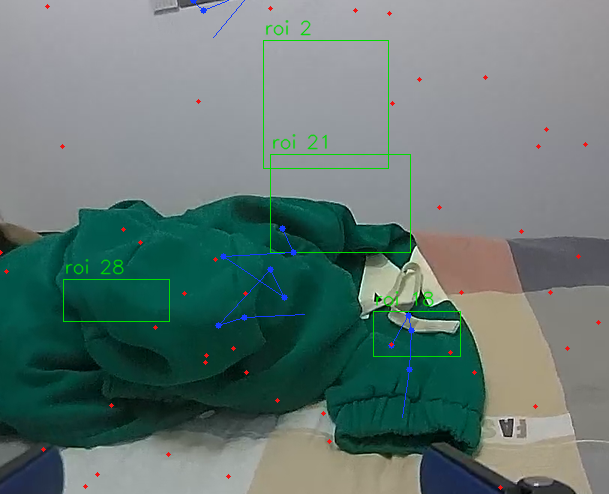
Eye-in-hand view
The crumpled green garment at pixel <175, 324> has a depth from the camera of 375 millimetres.
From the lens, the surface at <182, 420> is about 438 millimetres away.
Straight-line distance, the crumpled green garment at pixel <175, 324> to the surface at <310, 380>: 135 millimetres.
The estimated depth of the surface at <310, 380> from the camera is 453 millimetres.
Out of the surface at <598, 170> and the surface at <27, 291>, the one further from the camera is the surface at <598, 170>.
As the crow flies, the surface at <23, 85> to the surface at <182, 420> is 1748 millimetres.
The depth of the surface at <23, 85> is 1755 millimetres.
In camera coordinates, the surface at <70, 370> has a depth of 434 millimetres.
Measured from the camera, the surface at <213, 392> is 414 millimetres away.
